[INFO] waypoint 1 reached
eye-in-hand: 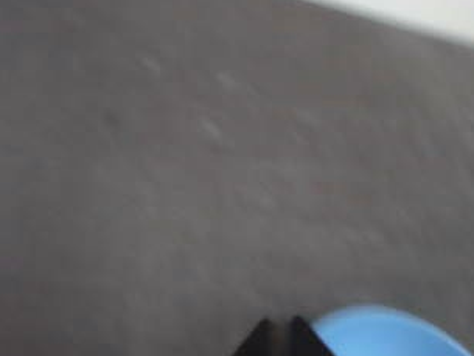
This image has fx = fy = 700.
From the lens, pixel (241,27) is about 676 mm away.
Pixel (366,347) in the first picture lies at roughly 397 mm from the camera.
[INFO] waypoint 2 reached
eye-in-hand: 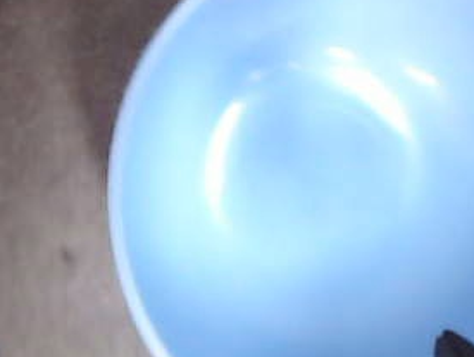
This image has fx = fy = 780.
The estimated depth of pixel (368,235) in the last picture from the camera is 246 mm.
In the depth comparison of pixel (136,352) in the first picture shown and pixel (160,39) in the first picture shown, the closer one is pixel (136,352) in the first picture shown.
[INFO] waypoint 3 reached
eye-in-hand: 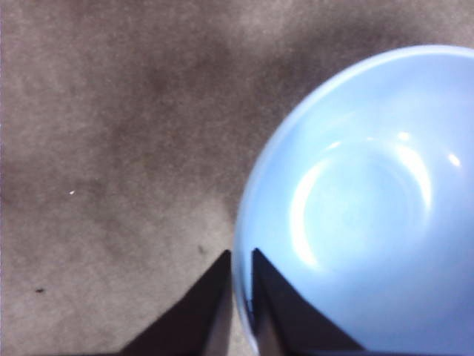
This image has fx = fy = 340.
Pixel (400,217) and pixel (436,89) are 61 mm apart.
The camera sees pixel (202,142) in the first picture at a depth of 535 mm.
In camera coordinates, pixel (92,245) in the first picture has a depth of 434 mm.
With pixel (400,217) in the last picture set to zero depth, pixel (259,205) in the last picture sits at -32 mm.
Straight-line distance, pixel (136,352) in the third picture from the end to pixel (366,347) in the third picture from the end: 128 mm.
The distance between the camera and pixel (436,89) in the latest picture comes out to 127 mm.
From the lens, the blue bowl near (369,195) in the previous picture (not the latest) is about 246 mm away.
